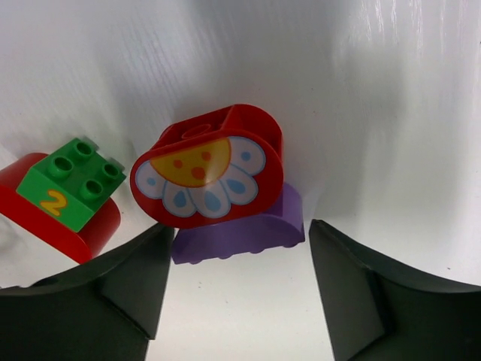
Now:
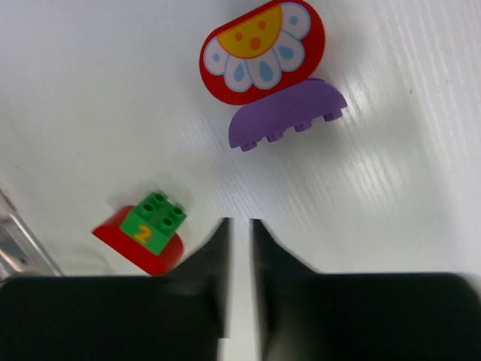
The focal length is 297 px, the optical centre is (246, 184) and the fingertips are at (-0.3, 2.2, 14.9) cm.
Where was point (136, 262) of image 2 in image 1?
[46, 238]
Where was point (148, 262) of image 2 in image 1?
[64, 241]
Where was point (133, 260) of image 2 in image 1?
[41, 236]
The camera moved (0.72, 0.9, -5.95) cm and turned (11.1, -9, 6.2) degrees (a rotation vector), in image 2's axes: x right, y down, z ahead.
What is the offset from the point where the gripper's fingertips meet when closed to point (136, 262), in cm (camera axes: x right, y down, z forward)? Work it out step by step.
Match in image 1: (46, 238)
Lens distortion: small
Corrected for the turn = (46, 238) rotated by (-11.1, 9, -6.2) degrees = (108, 312)
Disparity in y = 312 - 262 = 50 px
Pixels from centre = 312 - 184 = 128 px
Depth = (focal length * move down - pixels from centre * move ahead) / disparity = (297 * 0.9 - 128 * (-5.95)) / 50 = (267.3 - (-761.6)) / 50 = 1028.9 / 50 = 20.6 cm
Right of the camera = (x - centre x) * depth / focal length = (136 - 246) * 20.6 / 297 = -7.6 cm
Down from the camera = (y - centre y) * depth / focal length = (262 - 184) * 20.6 / 297 = 5.4 cm
Offset = (right, down, depth) - fingertips = (-7.6, 5.4, 20.6) - (-0.3, 2.2, 14.9) = (-7.3, 3.2, 5.7) cm
Between the fingers? no
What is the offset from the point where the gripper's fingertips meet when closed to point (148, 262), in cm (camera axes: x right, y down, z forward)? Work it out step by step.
Match in image 1: (64, 241)
Lens distortion: small
Corrected for the turn = (64, 241) rotated by (-11.1, 9, -6.2) degrees = (124, 314)
Disparity in y = 314 - 262 = 52 px
Pixels from centre = 314 - 184 = 130 px
Depth = (focal length * move down - pixels from centre * move ahead) / disparity = (297 * 0.9 - 130 * (-5.95)) / 52 = (267.3 - (-773.5)) / 52 = 1040.8 / 52 = 20.0 cm
Right of the camera = (x - centre x) * depth / focal length = (148 - 246) * 20.0 / 297 = -6.6 cm
Down from the camera = (y - centre y) * depth / focal length = (262 - 184) * 20.0 / 297 = 5.3 cm
Offset = (right, down, depth) - fingertips = (-6.6, 5.3, 20.0) - (-0.3, 2.2, 14.9) = (-6.3, 3.1, 5.1) cm
Between the fingers? no
